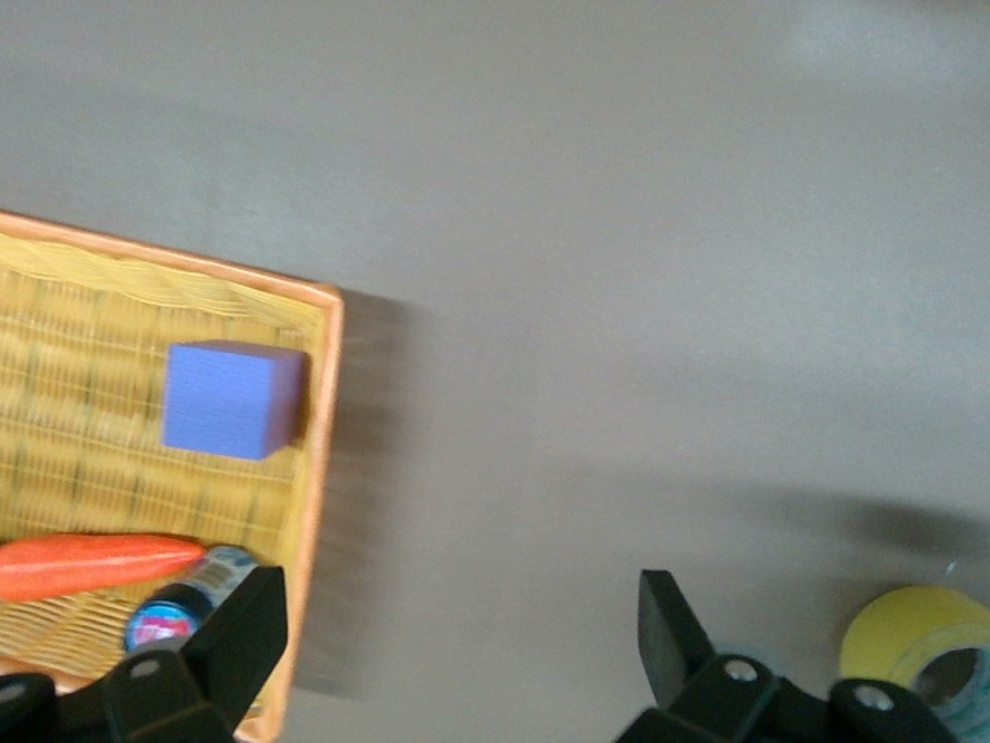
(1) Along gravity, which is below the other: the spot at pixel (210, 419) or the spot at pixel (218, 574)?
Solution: the spot at pixel (218, 574)
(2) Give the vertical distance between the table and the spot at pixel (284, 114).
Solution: approximately 0.0 centimeters
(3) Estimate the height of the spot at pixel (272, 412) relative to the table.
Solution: approximately 6.0 centimeters
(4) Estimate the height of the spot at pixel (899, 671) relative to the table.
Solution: approximately 5.2 centimeters
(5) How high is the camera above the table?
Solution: approximately 40.2 centimeters
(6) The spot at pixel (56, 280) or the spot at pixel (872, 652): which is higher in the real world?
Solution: the spot at pixel (872, 652)
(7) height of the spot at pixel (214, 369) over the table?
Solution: approximately 6.7 centimeters
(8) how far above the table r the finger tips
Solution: approximately 24.5 centimeters
